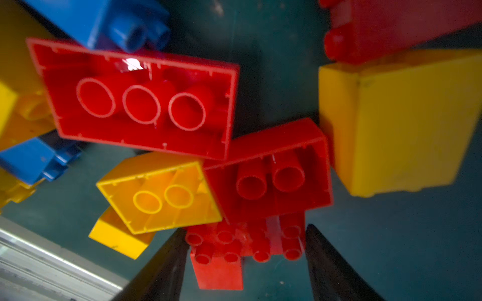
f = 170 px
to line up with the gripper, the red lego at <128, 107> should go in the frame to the right.
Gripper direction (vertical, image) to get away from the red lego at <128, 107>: down.
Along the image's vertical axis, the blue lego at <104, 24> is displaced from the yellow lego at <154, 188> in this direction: up.
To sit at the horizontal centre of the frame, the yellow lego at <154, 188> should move right.
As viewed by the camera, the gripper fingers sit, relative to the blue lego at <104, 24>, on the right.
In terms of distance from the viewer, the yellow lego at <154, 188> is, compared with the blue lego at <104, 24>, farther.
